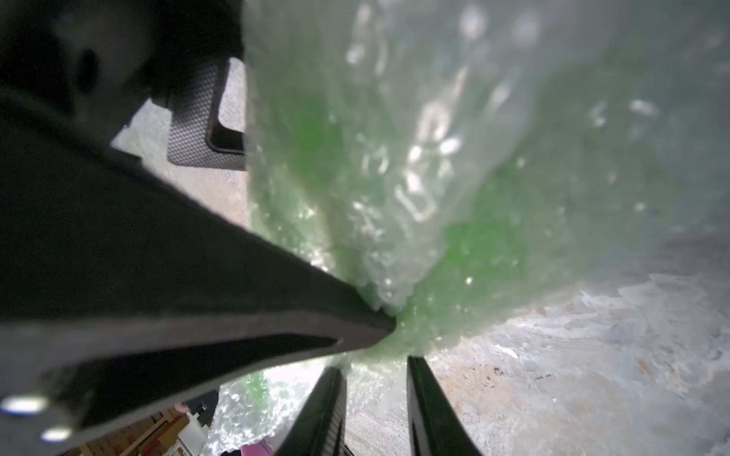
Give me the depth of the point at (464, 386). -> 17 cm
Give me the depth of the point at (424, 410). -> 6 cm
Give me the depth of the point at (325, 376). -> 8 cm
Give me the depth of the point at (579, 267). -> 10 cm
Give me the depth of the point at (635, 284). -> 10 cm
